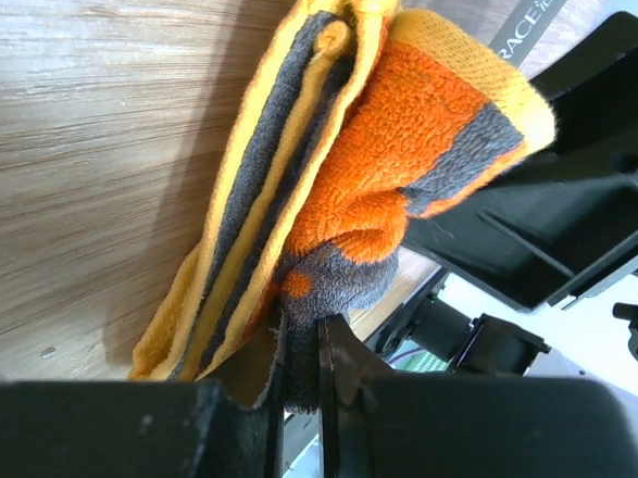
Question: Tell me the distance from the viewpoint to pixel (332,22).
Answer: 104 mm

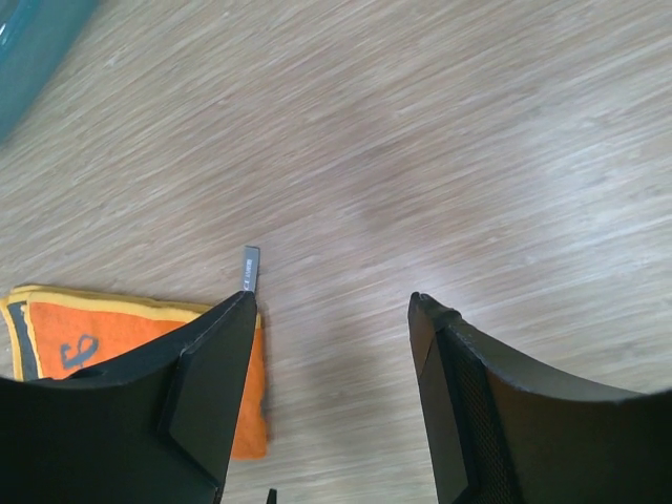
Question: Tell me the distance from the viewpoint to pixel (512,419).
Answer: 65 mm

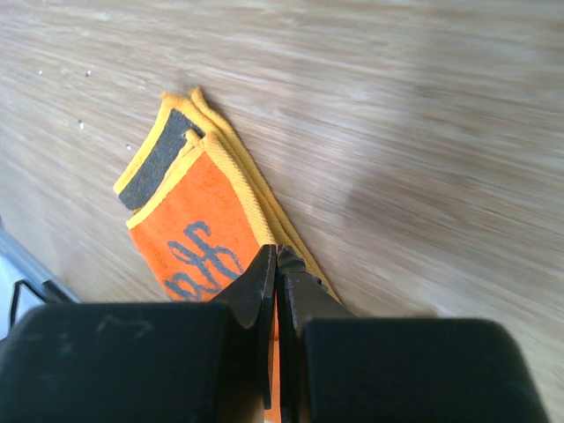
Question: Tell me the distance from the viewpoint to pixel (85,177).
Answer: 314 mm

